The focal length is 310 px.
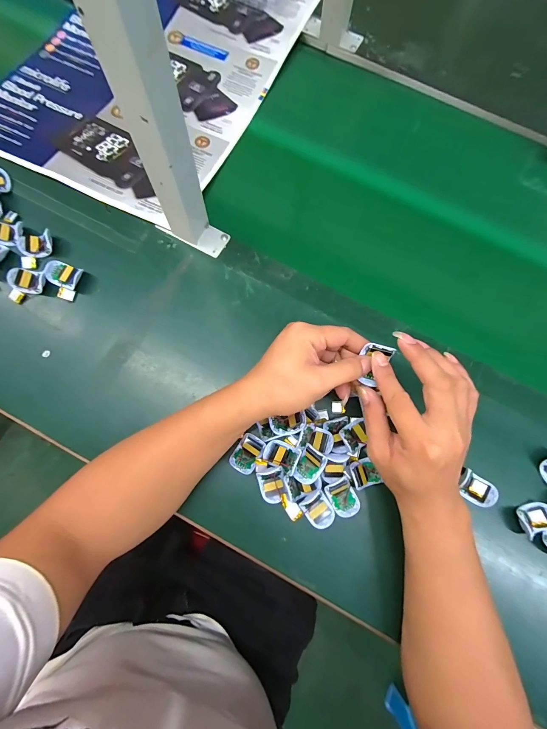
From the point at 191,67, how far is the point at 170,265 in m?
0.368

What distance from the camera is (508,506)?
1.194ft

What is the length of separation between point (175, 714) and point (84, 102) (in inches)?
29.57

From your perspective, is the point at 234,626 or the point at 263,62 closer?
the point at 234,626

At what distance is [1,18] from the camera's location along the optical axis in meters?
0.667

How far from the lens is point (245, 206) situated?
1.746ft

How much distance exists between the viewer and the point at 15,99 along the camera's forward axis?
1.530 ft

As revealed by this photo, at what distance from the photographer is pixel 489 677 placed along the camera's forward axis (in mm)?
270

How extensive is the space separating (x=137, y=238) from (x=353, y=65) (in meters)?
0.456

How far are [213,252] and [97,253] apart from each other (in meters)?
0.153

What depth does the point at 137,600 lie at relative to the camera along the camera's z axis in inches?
16.13

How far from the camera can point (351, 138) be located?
55.7 centimetres

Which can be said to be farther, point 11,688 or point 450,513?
point 450,513

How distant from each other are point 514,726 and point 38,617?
0.390 m

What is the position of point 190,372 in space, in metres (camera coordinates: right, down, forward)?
(-0.104, 0.010, 0.386)

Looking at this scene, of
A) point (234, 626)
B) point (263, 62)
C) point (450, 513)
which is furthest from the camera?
point (263, 62)

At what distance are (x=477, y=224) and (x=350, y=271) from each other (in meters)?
0.318

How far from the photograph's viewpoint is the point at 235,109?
49.2 cm

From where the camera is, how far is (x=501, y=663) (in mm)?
275

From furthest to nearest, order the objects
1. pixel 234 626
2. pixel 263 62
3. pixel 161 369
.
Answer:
1. pixel 263 62
2. pixel 234 626
3. pixel 161 369

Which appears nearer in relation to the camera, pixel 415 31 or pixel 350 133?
pixel 350 133

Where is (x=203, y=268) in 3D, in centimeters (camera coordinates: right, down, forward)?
(-9.3, -12.8, 41.3)

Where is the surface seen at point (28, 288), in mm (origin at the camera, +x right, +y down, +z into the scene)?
(-311, -96, 393)
